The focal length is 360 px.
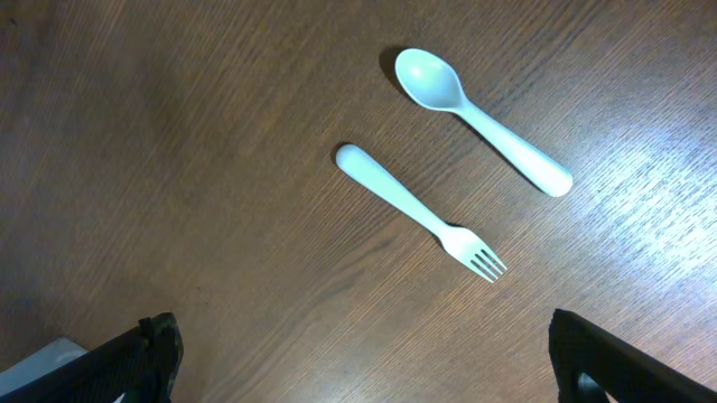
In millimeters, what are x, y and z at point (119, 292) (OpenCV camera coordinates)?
(-228, 89, 348)

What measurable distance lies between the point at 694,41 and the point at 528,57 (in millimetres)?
107

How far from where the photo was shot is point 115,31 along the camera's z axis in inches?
11.09

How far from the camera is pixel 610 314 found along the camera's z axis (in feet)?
0.995

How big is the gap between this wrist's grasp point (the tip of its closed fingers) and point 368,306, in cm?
23.7

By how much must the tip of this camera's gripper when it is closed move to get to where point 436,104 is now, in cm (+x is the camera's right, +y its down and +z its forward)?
(5.9, -10.4, 16.9)

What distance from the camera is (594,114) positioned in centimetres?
26.3

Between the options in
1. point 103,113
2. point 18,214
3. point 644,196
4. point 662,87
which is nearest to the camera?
point 662,87

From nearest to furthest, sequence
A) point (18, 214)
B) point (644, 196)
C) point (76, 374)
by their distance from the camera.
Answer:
point (76, 374)
point (644, 196)
point (18, 214)

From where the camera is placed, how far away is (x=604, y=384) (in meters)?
0.074

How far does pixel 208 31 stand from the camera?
0.901 ft

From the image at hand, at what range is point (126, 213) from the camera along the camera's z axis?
0.324 metres

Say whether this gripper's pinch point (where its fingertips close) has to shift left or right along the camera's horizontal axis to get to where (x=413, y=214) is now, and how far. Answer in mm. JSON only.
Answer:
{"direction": "right", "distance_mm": 47}

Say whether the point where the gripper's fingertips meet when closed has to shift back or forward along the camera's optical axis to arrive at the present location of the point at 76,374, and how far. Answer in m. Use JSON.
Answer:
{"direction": "back", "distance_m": 0.031}

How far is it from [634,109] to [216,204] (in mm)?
332

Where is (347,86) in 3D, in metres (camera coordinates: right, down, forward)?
(-0.006, -0.086, 0.275)

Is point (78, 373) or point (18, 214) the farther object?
point (18, 214)

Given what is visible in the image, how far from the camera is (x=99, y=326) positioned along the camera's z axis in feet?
1.186

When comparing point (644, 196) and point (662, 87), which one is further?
point (644, 196)

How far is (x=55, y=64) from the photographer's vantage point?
0.294 m

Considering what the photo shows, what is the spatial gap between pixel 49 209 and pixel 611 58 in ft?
1.572

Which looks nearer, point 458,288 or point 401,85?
point 401,85

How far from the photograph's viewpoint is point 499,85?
0.264 m

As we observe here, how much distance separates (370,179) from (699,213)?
9.92 inches

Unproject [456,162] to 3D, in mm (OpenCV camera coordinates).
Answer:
(79, -29, 282)

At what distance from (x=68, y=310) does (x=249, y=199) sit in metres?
0.232

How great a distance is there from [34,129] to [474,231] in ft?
1.261
